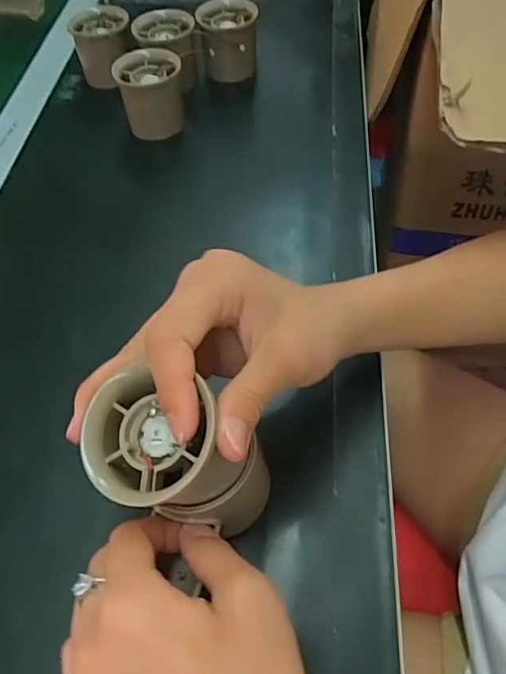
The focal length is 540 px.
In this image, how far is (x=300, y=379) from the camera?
226 mm

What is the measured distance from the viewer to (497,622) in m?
0.336

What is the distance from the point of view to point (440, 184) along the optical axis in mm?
491

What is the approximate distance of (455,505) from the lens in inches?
19.80

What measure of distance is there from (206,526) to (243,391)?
0.070m

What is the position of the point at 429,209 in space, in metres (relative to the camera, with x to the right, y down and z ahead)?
(0.166, -0.121, 0.512)

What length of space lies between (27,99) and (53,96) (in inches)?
1.17

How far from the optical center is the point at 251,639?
181mm

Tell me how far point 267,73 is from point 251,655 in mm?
513

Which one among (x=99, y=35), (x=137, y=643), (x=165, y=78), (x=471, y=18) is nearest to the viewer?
(x=137, y=643)

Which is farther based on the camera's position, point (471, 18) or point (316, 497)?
point (471, 18)

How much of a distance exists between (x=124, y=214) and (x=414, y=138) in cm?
25.9

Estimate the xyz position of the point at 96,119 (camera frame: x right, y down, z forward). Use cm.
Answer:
(-14.4, -20.0, 49.9)

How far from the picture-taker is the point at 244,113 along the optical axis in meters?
0.516

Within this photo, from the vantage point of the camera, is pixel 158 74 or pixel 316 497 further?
pixel 158 74

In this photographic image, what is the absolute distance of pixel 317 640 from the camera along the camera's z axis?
25.8 cm

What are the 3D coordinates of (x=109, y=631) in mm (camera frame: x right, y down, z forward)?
(-48, 98, 176)

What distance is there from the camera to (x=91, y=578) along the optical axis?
208mm

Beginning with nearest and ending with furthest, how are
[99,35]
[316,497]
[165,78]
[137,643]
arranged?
[137,643], [316,497], [165,78], [99,35]

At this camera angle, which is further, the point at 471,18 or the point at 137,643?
the point at 471,18

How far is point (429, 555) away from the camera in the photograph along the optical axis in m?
0.508

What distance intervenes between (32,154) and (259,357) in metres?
0.354

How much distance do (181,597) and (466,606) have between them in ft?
0.920
